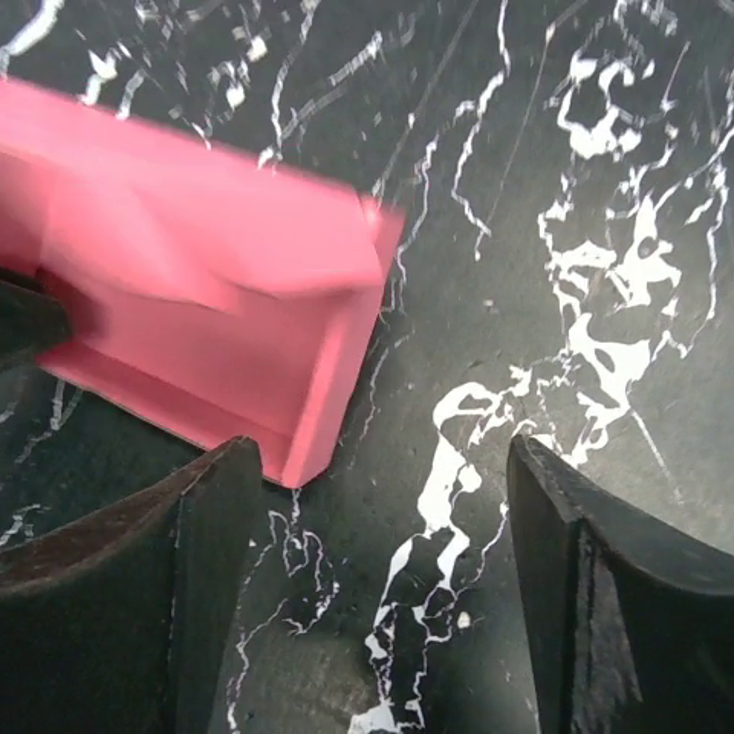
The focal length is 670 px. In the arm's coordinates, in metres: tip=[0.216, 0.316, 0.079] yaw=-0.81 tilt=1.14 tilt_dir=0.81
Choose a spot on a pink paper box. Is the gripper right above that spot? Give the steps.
Pink paper box: pixel (185, 340)
Going straight down, the gripper lands at: (409, 482)
Error right in the image ~ -0.065 m
Error up in the image ~ 0.042 m
Image right, in the arm's axes = (cos(yaw), sin(yaw)) = (cos(-0.81), sin(-0.81)) = (0.689, -0.724)
Image up, in the arm's axes = (-sin(yaw), cos(yaw)) = (0.724, 0.689)
Move = error right * image right + error up * image up = -0.065 * (0.689, -0.724) + 0.042 * (0.724, 0.689) = (-0.014, 0.076) m
New position = tip + move = (0.216, 0.316) + (-0.014, 0.076) = (0.202, 0.392) m
Length of the move = sqrt((-0.014)**2 + 0.076**2) = 0.077 m
Lined up (within 0.02 m)? 0.077 >= 0.02, so no
